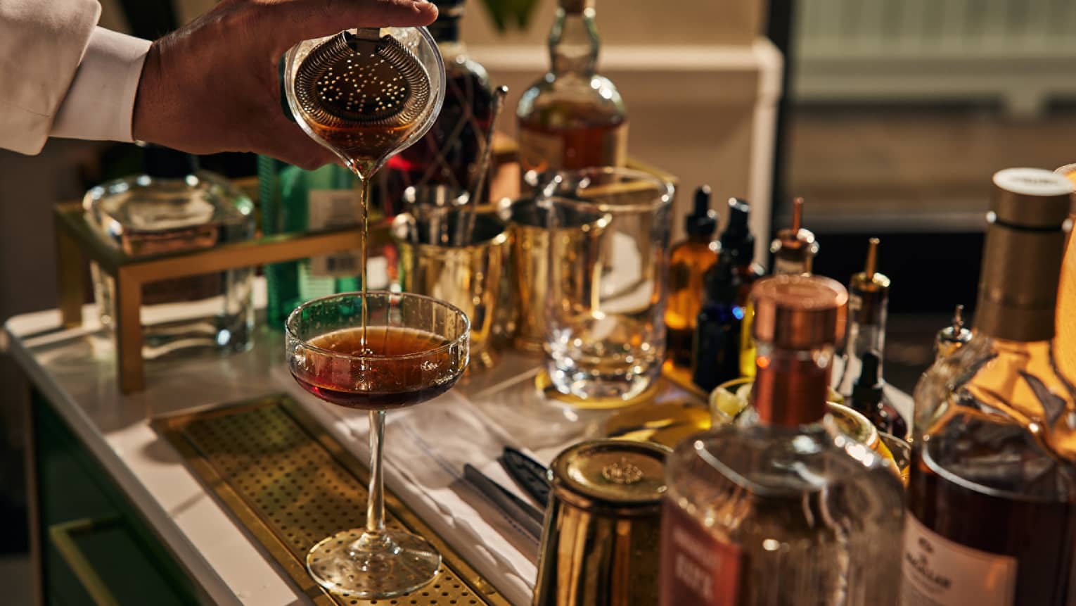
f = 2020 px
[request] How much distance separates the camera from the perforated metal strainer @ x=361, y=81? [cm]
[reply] ~107.7 centimeters
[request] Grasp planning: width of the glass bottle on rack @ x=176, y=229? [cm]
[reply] ~11.1 centimeters
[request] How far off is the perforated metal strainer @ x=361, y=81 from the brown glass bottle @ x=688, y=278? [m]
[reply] ~0.317 meters
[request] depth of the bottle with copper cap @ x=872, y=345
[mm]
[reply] ~1165 millimeters
